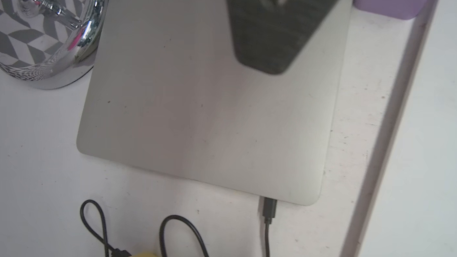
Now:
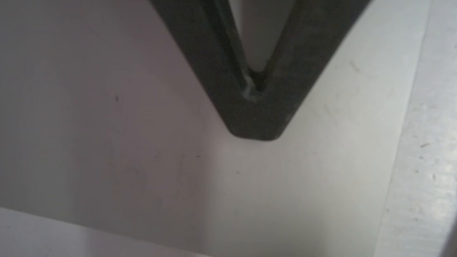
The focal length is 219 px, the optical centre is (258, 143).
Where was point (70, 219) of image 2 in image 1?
[144, 165]
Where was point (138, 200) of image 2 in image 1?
[187, 153]
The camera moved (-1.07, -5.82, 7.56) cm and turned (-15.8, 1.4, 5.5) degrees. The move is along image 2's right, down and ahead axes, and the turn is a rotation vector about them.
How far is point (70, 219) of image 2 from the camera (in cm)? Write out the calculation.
In image 1: (144, 165)
Lens distortion: small, but non-square pixels can throw off triangulation
Depth by eye: about 10.5 cm
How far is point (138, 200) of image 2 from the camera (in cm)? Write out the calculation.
In image 1: (187, 153)
Lens distortion: small
Corrected for the turn = (187, 153) rotated by (15.8, -1.4, -5.5) degrees = (178, 99)
Disparity in y = 99 - 200 = -101 px
Pixels from centre = 99 - 143 = -44 px
Depth = (focal length * move down - pixels from centre * move ahead) / disparity = (219 * (-5.82) - (-44) * 7.56) / (-101) = (-1274.58 - (-332.64)) / (-101) = -941.94 / (-101) = 9.3 cm
